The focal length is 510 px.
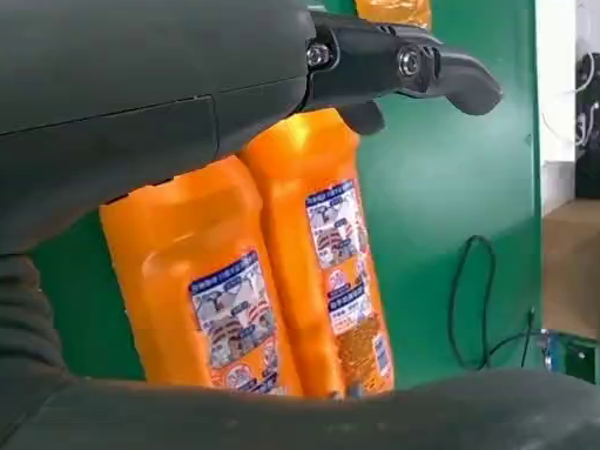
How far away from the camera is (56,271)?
0.27m

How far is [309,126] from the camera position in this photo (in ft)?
1.04

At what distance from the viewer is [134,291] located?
25.3cm

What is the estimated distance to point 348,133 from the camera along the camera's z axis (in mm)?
339

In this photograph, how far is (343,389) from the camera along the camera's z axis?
14.07 inches

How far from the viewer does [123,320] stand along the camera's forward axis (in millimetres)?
299

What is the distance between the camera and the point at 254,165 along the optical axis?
1.043ft

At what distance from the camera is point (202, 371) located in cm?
26.4
